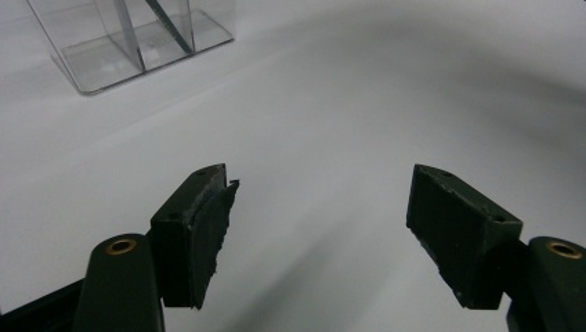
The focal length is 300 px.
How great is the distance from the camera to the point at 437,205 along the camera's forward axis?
0.085 meters

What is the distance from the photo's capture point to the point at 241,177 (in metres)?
0.184

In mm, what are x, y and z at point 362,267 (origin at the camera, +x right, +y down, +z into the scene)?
(38, 55, 162)

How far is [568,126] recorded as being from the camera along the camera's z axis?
25.7cm

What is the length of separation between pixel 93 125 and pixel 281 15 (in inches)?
7.77

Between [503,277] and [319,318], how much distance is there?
9.6cm

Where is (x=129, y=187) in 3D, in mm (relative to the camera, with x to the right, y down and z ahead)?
(-93, 12, 170)

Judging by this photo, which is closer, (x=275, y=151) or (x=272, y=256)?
(x=272, y=256)

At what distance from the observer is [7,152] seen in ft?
0.562

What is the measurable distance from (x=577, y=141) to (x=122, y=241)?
0.329 m

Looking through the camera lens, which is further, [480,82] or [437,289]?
[480,82]

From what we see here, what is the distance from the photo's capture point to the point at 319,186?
0.188m

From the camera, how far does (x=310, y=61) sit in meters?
0.259

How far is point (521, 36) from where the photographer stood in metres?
0.339

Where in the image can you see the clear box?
[138,47]

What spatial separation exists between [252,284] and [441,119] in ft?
0.629

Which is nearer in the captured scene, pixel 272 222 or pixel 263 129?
pixel 272 222

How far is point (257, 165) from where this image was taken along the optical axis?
0.625 ft
